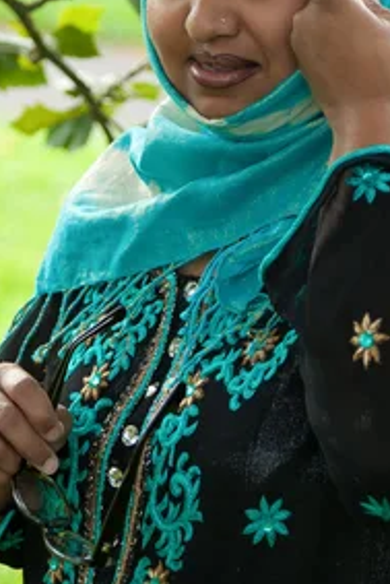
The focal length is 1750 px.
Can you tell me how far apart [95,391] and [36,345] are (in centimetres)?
19

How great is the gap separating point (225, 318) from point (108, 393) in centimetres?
19

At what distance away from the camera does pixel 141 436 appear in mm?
1986

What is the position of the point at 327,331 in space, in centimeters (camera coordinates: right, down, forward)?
(13, 4, 174)

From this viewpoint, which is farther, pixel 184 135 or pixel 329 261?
pixel 184 135

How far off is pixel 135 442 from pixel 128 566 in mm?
143

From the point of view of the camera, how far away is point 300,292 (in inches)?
72.4

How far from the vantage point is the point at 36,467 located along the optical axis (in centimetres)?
200

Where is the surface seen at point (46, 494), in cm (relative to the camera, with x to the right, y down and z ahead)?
(-18, 24, 207)

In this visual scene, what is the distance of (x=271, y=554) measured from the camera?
187 cm

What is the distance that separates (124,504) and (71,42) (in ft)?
4.23

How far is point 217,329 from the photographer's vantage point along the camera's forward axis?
6.51 feet

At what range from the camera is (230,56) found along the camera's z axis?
197cm

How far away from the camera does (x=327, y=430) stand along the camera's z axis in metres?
1.74

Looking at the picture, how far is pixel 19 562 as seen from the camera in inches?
91.1

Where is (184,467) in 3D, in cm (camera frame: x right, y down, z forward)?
(-1, 19, 193)

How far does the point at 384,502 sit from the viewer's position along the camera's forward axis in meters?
1.76

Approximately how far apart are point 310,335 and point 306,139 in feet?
0.99

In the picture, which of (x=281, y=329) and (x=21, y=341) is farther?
(x=21, y=341)

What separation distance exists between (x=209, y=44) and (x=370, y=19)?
23 cm

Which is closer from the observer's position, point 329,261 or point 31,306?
point 329,261
